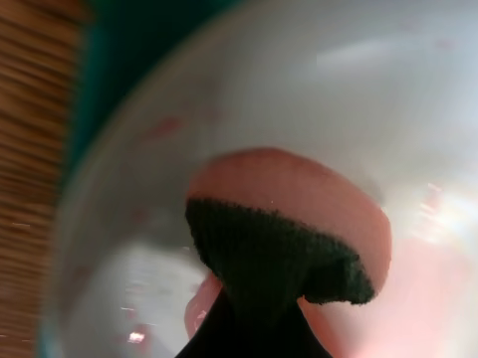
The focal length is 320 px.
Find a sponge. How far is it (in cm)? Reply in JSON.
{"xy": [291, 229], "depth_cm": 8.6}
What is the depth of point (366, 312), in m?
0.106
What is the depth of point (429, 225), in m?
0.096
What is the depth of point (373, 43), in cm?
7.4
